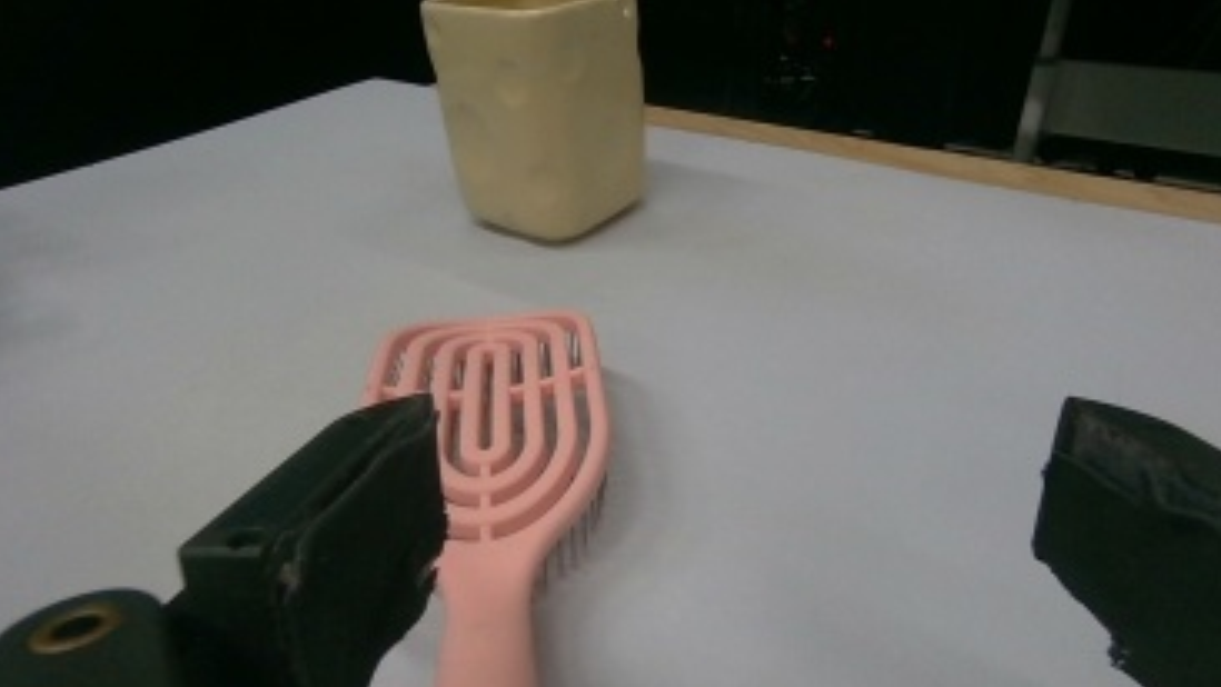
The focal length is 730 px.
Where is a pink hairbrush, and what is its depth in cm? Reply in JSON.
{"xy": [508, 371], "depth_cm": 23.8}
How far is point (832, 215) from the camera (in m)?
0.389
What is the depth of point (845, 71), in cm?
175.6
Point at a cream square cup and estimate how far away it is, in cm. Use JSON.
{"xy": [535, 65], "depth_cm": 31.5}
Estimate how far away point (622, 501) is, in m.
0.231
